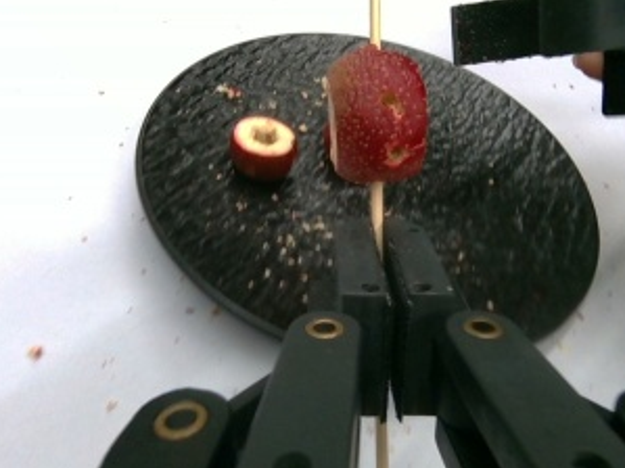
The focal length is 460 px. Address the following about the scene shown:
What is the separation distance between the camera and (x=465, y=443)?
0.210 ft

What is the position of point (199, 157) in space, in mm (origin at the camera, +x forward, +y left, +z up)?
(198, 49, 33)

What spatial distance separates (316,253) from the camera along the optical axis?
7.15 inches

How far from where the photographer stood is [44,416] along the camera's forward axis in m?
0.142

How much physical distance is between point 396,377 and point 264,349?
0.308 feet

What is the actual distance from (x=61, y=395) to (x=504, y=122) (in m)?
0.241

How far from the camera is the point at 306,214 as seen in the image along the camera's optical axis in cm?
19.6

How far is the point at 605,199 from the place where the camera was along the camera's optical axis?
24.8cm

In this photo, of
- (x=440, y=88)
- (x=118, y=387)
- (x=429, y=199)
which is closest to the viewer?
(x=118, y=387)

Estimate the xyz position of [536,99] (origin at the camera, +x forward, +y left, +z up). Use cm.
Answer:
(30.5, -15.5, 9.3)

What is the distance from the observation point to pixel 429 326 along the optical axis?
0.236 ft

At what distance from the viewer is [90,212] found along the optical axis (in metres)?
0.192

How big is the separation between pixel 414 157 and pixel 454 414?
4.5cm

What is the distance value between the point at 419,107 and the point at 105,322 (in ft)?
0.441

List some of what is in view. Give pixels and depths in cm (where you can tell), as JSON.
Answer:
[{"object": "thin wooden skewer", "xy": [375, 201]}, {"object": "round black plate", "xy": [492, 207], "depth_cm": 21.4}]

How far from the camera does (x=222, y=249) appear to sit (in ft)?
0.550

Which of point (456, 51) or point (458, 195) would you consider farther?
point (458, 195)

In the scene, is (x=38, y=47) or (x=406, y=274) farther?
(x=38, y=47)
